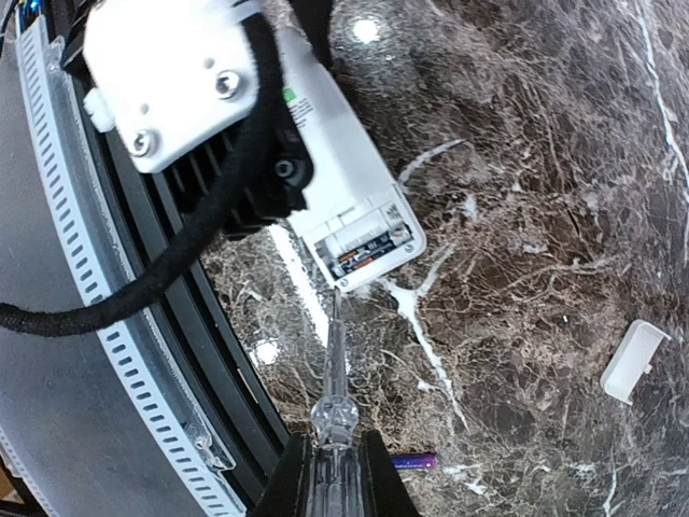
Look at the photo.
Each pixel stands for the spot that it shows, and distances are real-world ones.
Between the spot at pixel x=30, y=260 and the spot at pixel x=451, y=35, how far is it?

Looks like 38.7 centimeters.

nearer the camera? the spot at pixel x=283, y=270 or the spot at pixel x=52, y=443

The nearer one is the spot at pixel x=283, y=270.

Which of these two is further from the camera: the spot at pixel x=94, y=363, the spot at pixel x=451, y=35?

The spot at pixel x=94, y=363 is the farther one.

Is the spot at pixel x=477, y=295 less than 10 centimeters from the camera? Write 1 for yes and 0 for no.

0

At what distance from the camera does the spot at pixel x=30, y=260 appear?

Close to 26.5 centimeters.

How far away does the spot at pixel x=497, y=83 sit from the point where this was shot?

It's roughly 18.6 centimeters from the lens.

